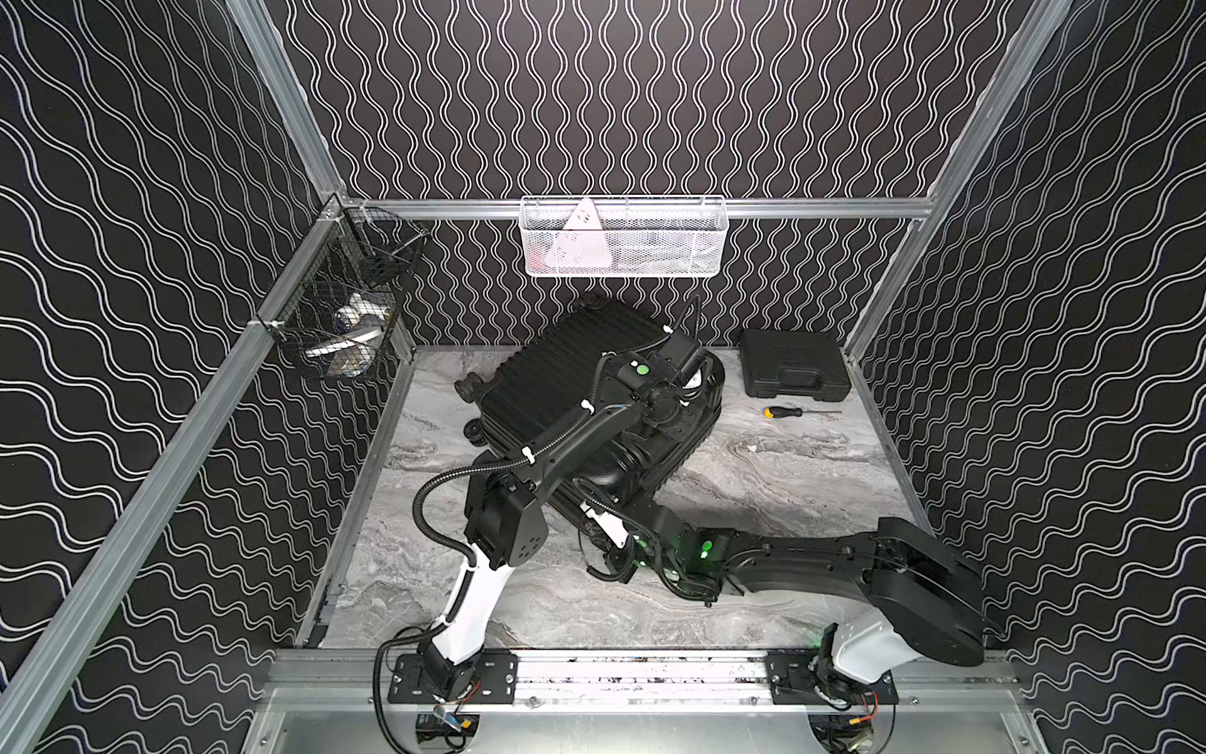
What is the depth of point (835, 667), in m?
0.64
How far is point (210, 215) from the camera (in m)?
0.65
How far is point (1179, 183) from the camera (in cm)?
53.6
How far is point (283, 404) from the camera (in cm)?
79.4
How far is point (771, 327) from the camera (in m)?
1.22
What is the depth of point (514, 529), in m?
0.51
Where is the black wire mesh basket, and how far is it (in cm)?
(337, 315), 85.5 cm
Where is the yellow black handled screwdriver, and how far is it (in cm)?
(771, 411), 107.7 cm
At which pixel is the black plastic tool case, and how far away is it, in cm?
(803, 364), 112.6 cm
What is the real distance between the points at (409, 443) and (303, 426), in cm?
22.8
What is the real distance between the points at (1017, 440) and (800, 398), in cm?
42.4
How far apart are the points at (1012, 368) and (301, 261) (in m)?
1.21
